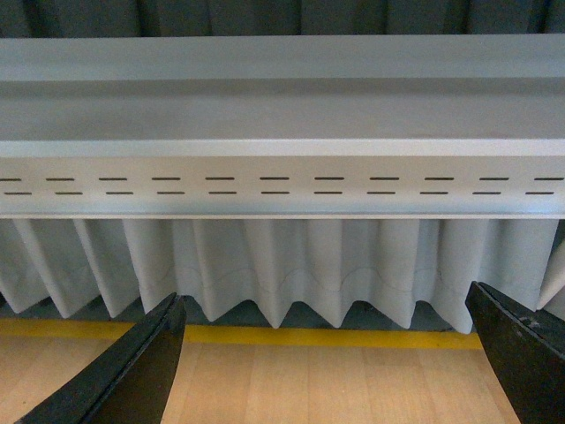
Is pixel (x=531, y=294) nearer to the camera than pixel (x=310, y=17), or the other way round? Answer in a sentence. -> Pixel (x=310, y=17) and pixel (x=531, y=294) differ in depth, and the closer of them is pixel (x=310, y=17).
Which has more distance from the camera: pixel (x=71, y=382) or pixel (x=425, y=375)? Answer in a sentence. -> Of pixel (x=425, y=375) and pixel (x=71, y=382), the one with the larger depth is pixel (x=425, y=375).
What is the distance between the camera and pixel (x=79, y=290)? A rough figure will do. Answer in a sentence. -> Looking through the camera, pixel (x=79, y=290) is about 783 mm away.
How far back from the lens is pixel (x=289, y=337)? A rough figure will do. Answer in a sentence. -> The distance between the lens and pixel (x=289, y=337) is 808 mm.
Can you tell how far pixel (x=48, y=237) is from the camera? A rough figure will do. Answer in a sentence. -> From the lens, pixel (x=48, y=237) is about 787 mm away.
Not the pixel distance, the real one: how far is pixel (x=79, y=290) from pixel (x=531, y=294)? A rough figure will do. Answer in a sentence. -> The segment joining pixel (x=79, y=290) and pixel (x=531, y=294) has a length of 970 mm.
Pixel (x=71, y=382) is how far from pixel (x=310, y=17)? A rough figure will do. Answer in a sentence. -> The actual distance between pixel (x=310, y=17) and pixel (x=71, y=382) is close to 601 mm.
Please estimate how far pixel (x=48, y=237) lies from pixel (x=289, y=337). A rough figure will do. Answer in a sentence. -> As the crow flies, pixel (x=48, y=237) to pixel (x=289, y=337) is 591 mm.
